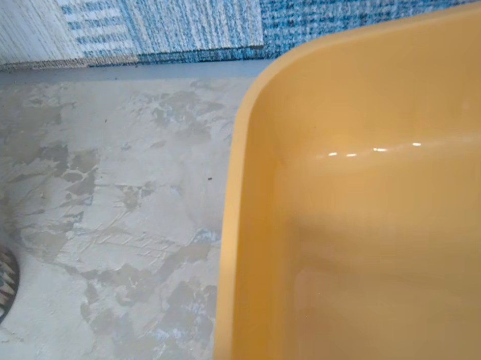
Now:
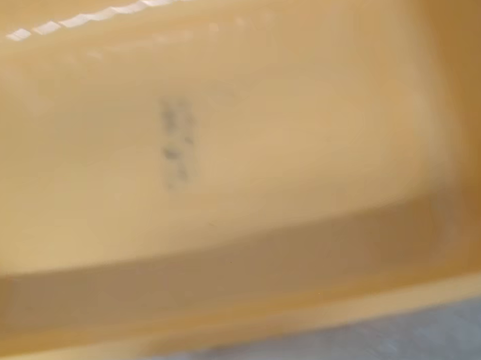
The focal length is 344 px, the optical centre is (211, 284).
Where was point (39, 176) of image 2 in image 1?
[137, 355]
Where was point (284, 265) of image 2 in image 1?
out of view
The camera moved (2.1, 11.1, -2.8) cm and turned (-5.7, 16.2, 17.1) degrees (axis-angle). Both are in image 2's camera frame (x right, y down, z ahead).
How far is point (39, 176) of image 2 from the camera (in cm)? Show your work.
Match in image 1: (137, 355)
Lens distortion: small, but non-square pixels can throw off triangulation
Depth by eye ≈ 23.3 cm
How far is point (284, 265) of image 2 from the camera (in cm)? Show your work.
Match in image 1: out of view, so can't triangulate
Depth by eye ≈ 20.6 cm
